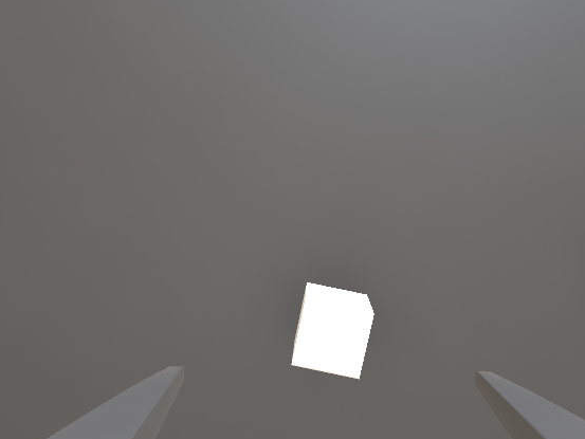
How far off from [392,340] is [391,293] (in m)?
0.023

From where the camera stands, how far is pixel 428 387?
21.7 centimetres

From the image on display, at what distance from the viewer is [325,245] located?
0.212 meters

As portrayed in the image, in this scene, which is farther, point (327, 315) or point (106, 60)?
point (106, 60)

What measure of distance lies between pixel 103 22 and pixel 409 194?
0.526 feet

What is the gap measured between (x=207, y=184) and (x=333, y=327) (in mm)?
87

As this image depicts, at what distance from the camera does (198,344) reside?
22.1cm

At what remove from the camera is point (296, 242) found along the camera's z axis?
0.696 feet

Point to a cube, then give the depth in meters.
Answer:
(332, 330), 0.186 meters

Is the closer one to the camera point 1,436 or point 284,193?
point 284,193

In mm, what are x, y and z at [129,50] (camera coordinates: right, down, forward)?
(-74, -77, 206)

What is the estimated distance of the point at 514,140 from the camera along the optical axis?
0.658 feet

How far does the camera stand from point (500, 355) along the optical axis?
21.3cm

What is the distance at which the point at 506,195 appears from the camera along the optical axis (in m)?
0.204

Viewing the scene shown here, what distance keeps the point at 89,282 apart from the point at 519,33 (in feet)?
0.756

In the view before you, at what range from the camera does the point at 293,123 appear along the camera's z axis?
205 mm

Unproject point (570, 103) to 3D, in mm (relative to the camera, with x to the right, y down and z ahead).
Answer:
(125, -52, 197)
